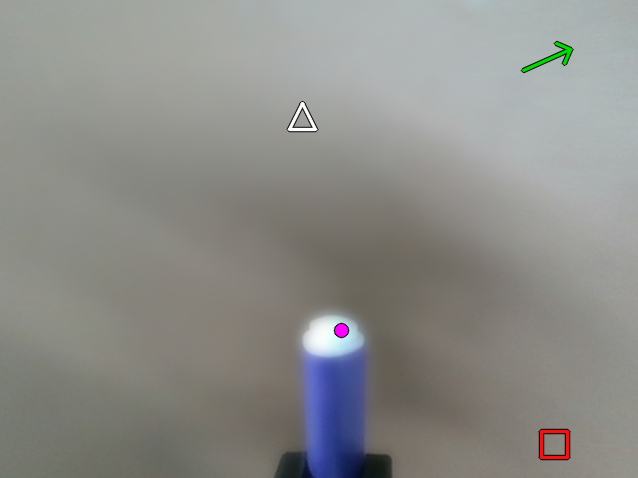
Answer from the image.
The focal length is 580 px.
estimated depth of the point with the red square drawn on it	21.8cm
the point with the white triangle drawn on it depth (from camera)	21.2cm
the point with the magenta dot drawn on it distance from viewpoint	14.6cm
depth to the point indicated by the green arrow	19.0cm
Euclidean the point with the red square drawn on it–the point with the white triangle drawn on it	16.2cm
